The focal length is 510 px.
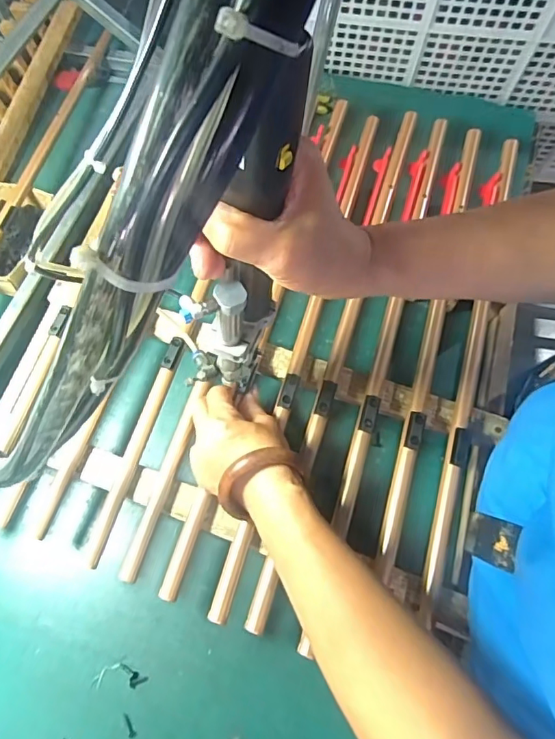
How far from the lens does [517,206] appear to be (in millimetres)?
328

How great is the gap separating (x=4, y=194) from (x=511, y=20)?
75.9cm

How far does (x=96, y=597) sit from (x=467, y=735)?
13.78 inches

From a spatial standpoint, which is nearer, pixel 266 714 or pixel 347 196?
pixel 266 714

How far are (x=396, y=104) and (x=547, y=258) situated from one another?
50.9 cm

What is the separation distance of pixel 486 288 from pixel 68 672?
49.4 centimetres

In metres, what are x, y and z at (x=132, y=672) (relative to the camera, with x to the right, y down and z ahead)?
(-0.136, 0.277, 0.490)

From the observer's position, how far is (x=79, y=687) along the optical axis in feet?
1.60

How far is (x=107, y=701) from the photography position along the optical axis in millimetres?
482

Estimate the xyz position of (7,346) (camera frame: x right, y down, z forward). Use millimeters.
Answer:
(-290, -26, 522)

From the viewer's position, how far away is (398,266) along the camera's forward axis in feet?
0.99

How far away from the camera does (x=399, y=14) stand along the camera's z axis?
74.8 centimetres

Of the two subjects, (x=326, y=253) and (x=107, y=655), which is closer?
(x=326, y=253)

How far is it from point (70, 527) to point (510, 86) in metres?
0.92

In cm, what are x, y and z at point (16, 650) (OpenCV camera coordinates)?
(-25.3, 26.8, 49.8)

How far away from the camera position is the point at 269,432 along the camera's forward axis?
450 mm

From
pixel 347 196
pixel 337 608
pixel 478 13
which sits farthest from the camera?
pixel 478 13

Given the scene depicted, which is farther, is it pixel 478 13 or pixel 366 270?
pixel 478 13

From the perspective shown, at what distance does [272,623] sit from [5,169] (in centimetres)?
64.7

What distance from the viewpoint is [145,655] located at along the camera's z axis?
0.50 m

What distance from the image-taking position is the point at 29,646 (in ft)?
1.64

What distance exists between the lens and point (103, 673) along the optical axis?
0.49m

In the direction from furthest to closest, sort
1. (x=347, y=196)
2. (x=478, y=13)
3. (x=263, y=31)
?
(x=478, y=13) > (x=347, y=196) > (x=263, y=31)
